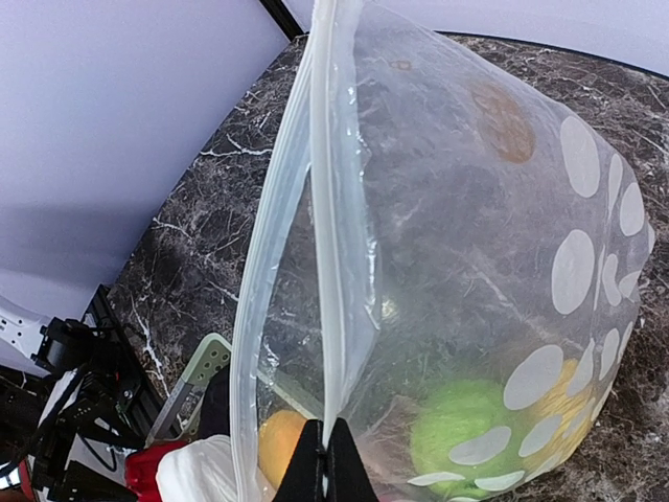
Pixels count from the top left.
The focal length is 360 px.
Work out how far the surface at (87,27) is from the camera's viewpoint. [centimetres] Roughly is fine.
The surface at (87,27) sits about 46 cm away.

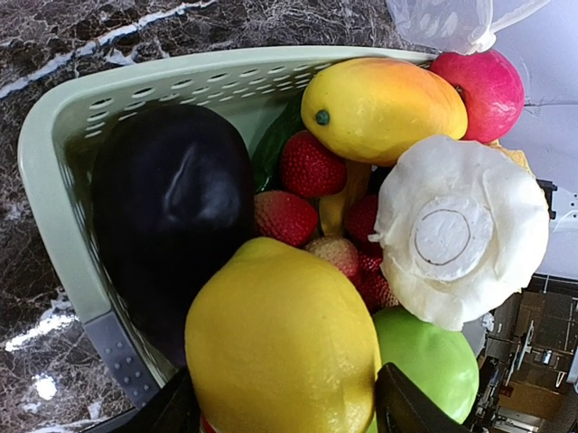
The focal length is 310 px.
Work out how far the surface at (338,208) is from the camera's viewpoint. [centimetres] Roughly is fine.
The surface at (338,208) sits about 18 cm away.

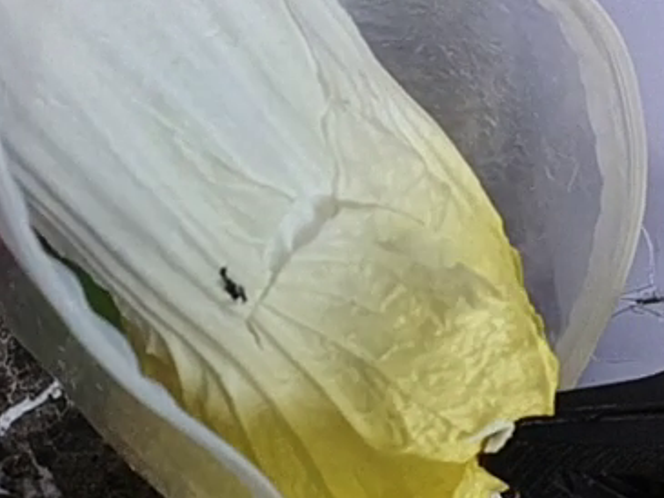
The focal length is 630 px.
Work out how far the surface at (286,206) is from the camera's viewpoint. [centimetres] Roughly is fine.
The surface at (286,206) sits about 12 cm away.

